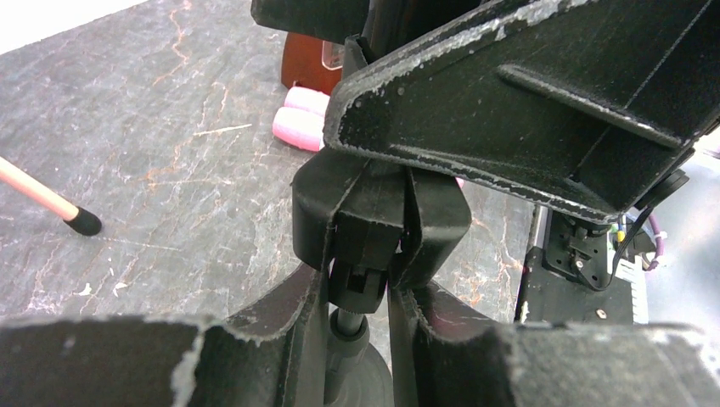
> which of the spot at pixel column 419, row 271 and the spot at pixel column 683, row 196 does the camera see from farther away
the spot at pixel column 683, row 196
> closest to cam between the spot at pixel column 126, row 176 and the spot at pixel column 635, row 186?
the spot at pixel column 635, row 186
> I'd like the distance from the camera to the spot at pixel column 424, row 64. (in centimetres)
6.5 cm
> Need the farther of the spot at pixel column 604, row 153 and the spot at pixel column 266, row 280 from the camera.
the spot at pixel column 266, row 280
